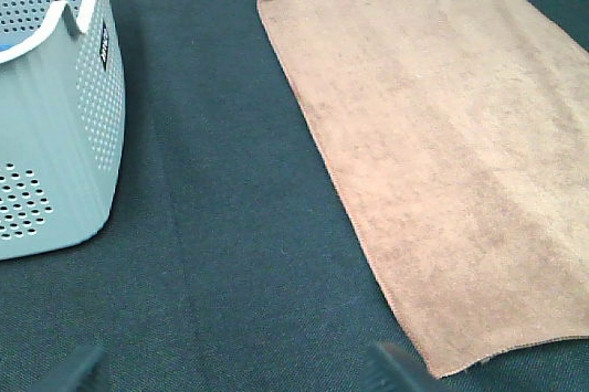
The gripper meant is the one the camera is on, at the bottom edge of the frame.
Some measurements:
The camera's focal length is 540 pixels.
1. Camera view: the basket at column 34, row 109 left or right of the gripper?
left
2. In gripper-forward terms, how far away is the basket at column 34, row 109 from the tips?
roughly 27.7 cm
